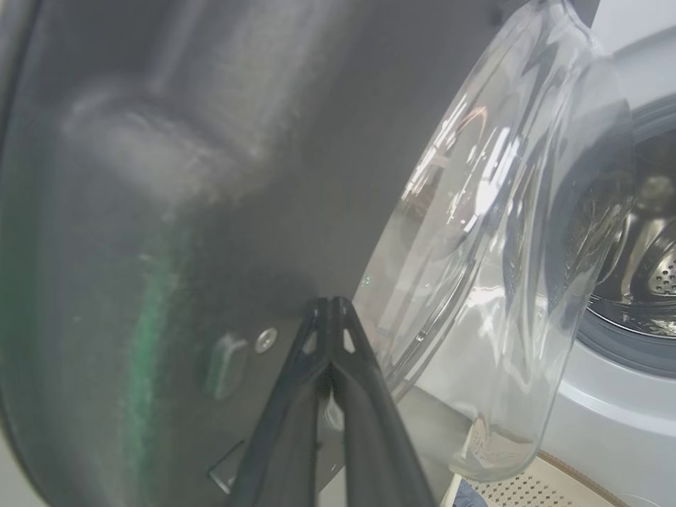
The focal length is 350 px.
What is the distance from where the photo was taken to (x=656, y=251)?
0.391 metres

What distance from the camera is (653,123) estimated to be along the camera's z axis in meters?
0.319

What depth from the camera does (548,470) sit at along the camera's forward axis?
478 millimetres

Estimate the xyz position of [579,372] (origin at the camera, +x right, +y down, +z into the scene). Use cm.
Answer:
(31.7, 15.7, 45.1)

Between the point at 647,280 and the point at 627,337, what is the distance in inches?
2.85

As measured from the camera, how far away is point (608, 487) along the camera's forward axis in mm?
451

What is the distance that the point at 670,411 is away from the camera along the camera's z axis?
0.404 meters

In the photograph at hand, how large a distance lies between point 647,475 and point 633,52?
1.673 ft

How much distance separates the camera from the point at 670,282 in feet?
1.286

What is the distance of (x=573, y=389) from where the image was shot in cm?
45.9

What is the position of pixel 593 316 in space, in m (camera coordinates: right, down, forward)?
(0.315, 0.078, 0.424)

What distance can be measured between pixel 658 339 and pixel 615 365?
0.059 meters

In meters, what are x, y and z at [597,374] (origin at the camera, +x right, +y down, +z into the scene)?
(0.333, 0.155, 0.441)

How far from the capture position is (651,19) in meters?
0.278

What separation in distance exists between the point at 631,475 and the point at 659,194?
0.370m

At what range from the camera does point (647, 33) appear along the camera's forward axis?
283 millimetres
